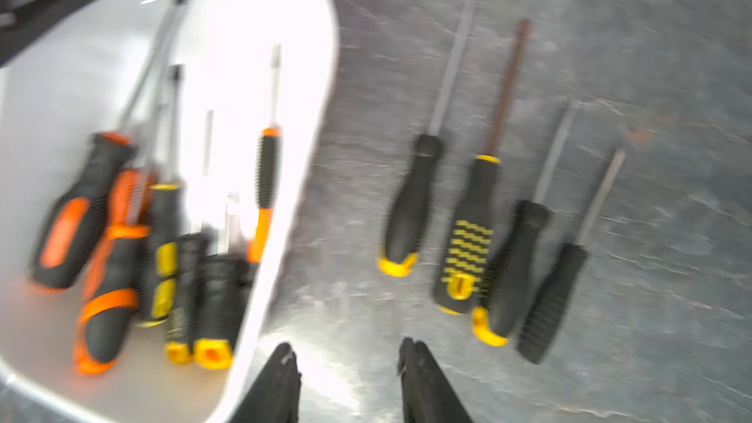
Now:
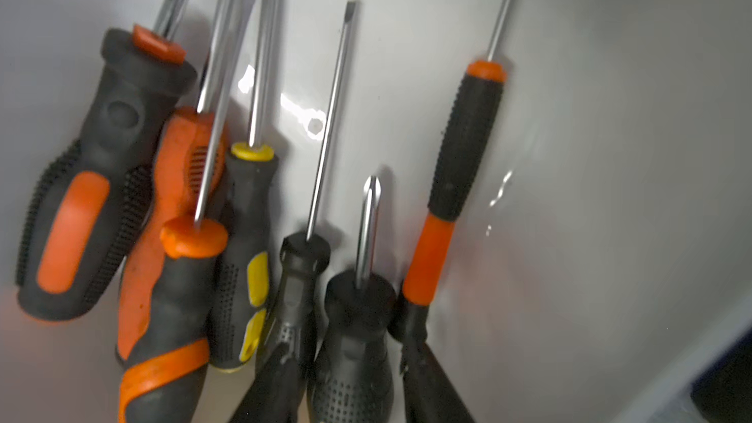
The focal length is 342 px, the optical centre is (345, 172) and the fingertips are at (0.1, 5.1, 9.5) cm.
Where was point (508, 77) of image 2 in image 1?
[279, 134]
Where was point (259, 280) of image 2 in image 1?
[168, 259]
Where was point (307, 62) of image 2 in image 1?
[191, 141]
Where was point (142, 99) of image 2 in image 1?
[109, 160]
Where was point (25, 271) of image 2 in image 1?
[37, 259]
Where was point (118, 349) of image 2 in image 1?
[84, 298]
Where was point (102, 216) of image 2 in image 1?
[82, 222]
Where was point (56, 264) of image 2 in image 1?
[53, 249]
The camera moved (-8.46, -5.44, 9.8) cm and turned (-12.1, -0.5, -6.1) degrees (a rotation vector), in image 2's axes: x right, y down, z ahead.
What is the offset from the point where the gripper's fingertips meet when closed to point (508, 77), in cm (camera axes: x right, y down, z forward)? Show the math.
Match in image 1: (279, 134)
Lens distortion: small
Without the rotation = (279, 134) rotated by (12.1, 0.5, 6.1) degrees = (287, 51)
Parallax in x = 287 − 508 = -221 px
Pixels from centre = 287 − 345 = -58 px
Depth = (focal length × move right − pixels from centre × move ahead) / parallax = (342 × (-8.46) − (-58) × 9.8) / (-221) = (-2893.32 − (-568.4)) / (-221) = -2324.92 / (-221) = 10.5 cm
Right of the camera ≈ 5.0 cm
Down from the camera ≈ -2.7 cm
Offset = (right, down, depth) − fingertips = (5.0, -2.7, 10.5) − (0.1, 5.1, 9.5) = (4.9, -7.8, 1.0) cm
Would closing now pinch that exact spot? no
